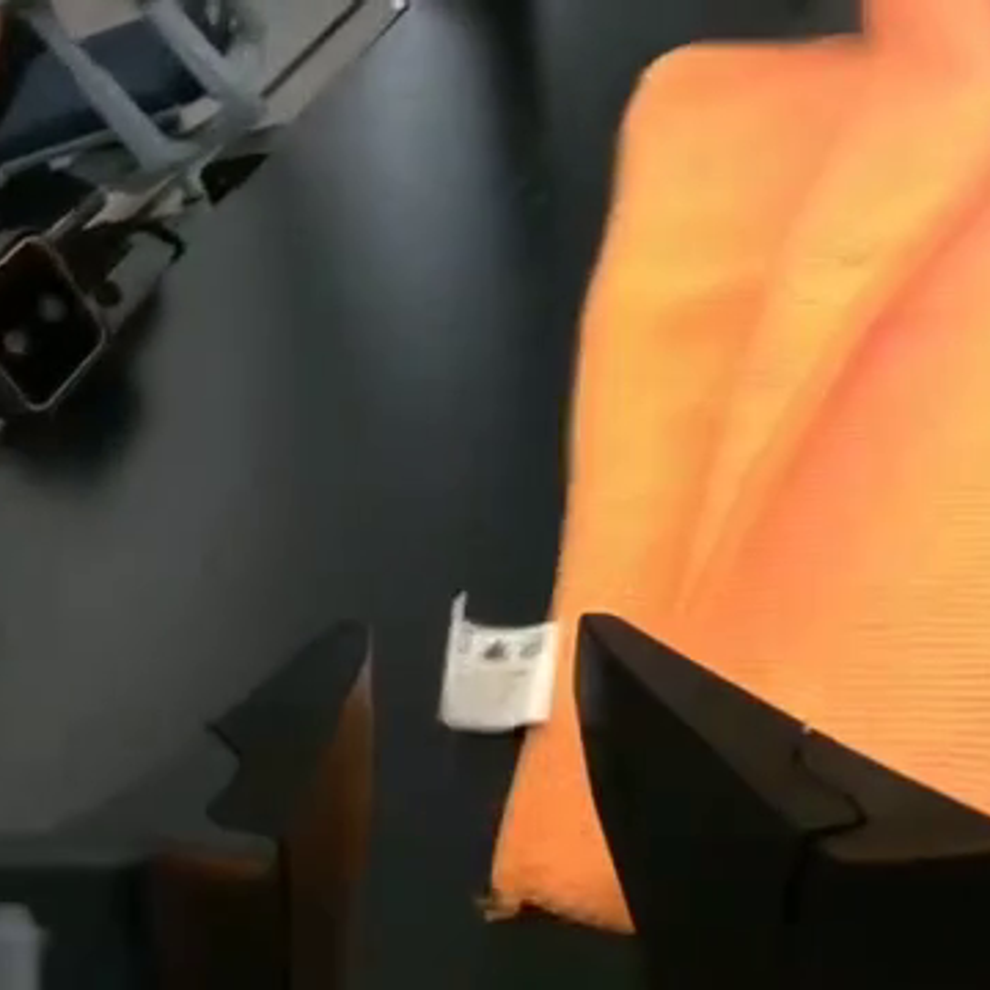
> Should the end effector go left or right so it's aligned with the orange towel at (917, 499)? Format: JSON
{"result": "right"}
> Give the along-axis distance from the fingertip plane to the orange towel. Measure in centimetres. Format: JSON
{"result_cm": 6.6}
